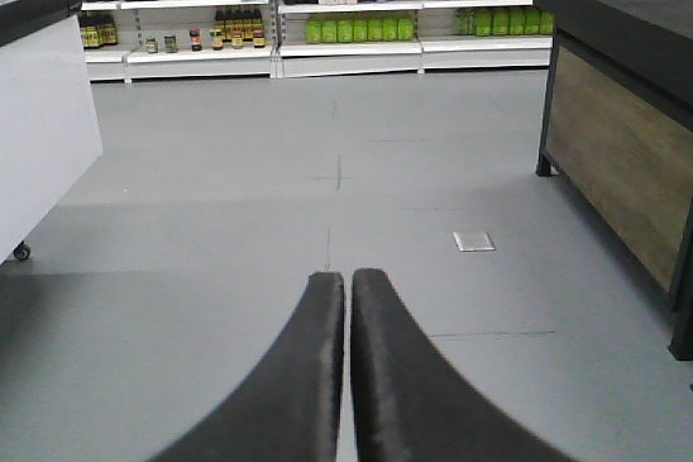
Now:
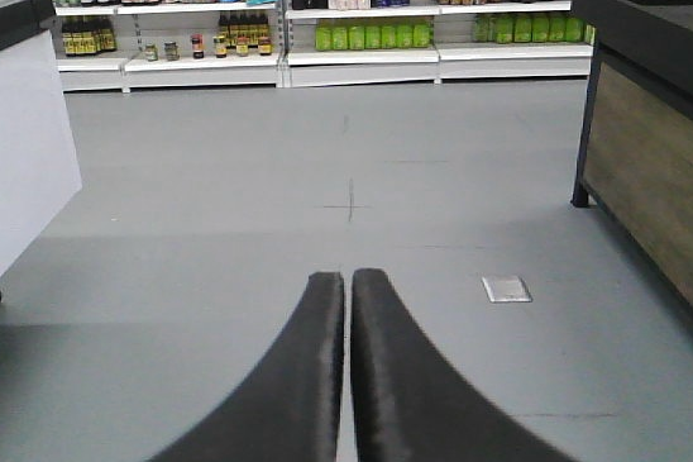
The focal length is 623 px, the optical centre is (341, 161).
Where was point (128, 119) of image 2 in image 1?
[131, 106]
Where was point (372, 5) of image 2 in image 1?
[359, 0]
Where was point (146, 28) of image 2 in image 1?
[146, 22]
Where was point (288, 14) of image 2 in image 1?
[281, 9]
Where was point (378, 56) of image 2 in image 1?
[365, 48]
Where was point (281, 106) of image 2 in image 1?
[274, 95]
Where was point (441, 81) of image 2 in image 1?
[424, 71]
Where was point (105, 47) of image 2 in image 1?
[107, 41]
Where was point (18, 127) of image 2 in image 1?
[52, 94]
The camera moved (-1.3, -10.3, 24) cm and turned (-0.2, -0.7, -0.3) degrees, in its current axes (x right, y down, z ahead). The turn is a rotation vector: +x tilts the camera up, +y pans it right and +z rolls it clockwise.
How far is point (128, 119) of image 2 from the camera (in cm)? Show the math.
In image 1: (131, 106)
Lens distortion: small
Corrected for the turn = (131, 106) rotated by (0.2, 0.7, 0.3) degrees = (140, 103)
Shift in y = 103 - 119 = -16 px
Pixels from centre = 103 - 161 = -58 px
Depth = (focal length × move down - pixels from centre × move ahead) / shift = (623 × (-10.3) - (-58) × 24) / (-16) = (-6416.9 - (-1392)) / (-16) = -5024.9 / (-16) = 314.1 cm
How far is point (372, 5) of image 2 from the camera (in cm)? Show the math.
In image 1: (359, 0)
Lens distortion: small
Corrected for the turn = (359, 0) rotated by (0.2, 0.7, 0.3) degrees = (367, -2)
Shift in y = -2 - 5 = -7 px, too small to triangulate
Depth ≈ 360.2 cm
